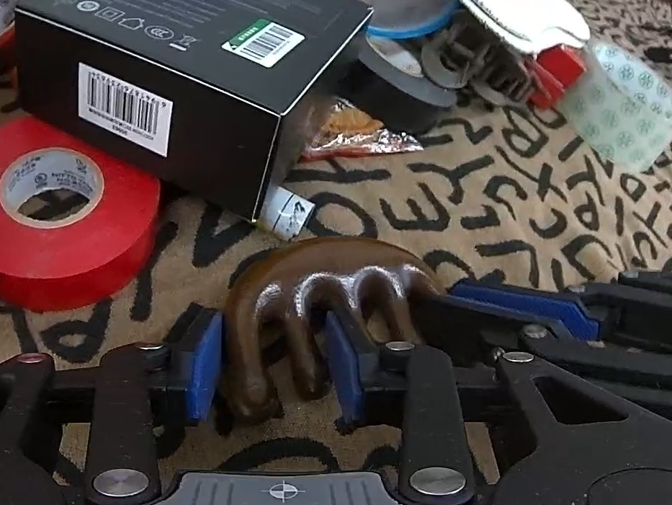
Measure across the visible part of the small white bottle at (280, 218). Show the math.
Real span ≈ 1.6 cm
Edge pixels: (273, 234), (293, 194)
Span in the image = sqrt((293 - 273)^2 + (234 - 194)^2) = 45 px
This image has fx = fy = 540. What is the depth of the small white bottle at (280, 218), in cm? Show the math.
Distance = focal length * real span / span in the image = 540 * 1.6 / 45 = 19.2 cm
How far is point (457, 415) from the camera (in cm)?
7.6
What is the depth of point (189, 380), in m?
0.098
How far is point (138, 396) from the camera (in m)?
0.083
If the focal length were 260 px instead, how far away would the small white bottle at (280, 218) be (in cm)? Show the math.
Distance = focal length * real span / span in the image = 260 * 1.6 / 45 = 9.2 cm
